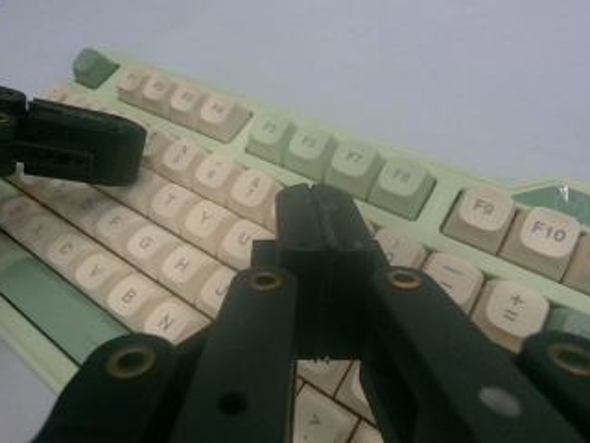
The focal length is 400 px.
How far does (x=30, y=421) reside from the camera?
0.147 m

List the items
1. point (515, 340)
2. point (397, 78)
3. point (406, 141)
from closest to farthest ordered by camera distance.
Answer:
point (515, 340) < point (406, 141) < point (397, 78)

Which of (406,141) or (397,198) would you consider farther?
(406,141)

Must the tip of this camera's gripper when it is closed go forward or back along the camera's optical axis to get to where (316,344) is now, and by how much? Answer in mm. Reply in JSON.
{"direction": "back", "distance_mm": 33}

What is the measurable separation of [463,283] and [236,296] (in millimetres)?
80

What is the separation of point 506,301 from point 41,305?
0.511 feet

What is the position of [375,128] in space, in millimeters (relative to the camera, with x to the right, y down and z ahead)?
(41, -48, 210)

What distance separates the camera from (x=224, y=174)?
6.17 inches

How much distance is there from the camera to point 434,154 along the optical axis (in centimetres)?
19.5

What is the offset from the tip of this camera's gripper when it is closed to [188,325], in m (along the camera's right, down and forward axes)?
(-0.040, 0.028, 0.017)

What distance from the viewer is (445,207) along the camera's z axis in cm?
14.2

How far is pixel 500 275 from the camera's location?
0.125 metres

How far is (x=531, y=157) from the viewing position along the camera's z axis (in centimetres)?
18.7

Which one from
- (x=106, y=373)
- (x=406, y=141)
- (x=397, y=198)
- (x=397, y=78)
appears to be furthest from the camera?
(x=397, y=78)

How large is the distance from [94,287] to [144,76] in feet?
0.357

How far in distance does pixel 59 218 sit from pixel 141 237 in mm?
45

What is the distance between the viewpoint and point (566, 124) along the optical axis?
0.637ft

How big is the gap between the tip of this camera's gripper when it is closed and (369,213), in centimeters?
4.1

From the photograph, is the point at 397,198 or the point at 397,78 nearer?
the point at 397,198

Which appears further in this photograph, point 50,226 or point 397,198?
point 50,226

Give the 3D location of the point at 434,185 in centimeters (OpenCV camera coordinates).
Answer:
(5.1, -1.3, 14.8)

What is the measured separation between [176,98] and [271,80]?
0.257 feet

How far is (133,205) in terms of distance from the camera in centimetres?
16.4

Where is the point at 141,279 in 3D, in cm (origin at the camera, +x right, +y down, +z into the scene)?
(-5.6, 2.1, 14.3)

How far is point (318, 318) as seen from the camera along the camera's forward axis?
3.07 inches

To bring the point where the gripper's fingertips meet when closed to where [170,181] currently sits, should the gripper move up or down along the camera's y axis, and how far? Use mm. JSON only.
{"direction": "up", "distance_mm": 23}

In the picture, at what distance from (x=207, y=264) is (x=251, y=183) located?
0.035m
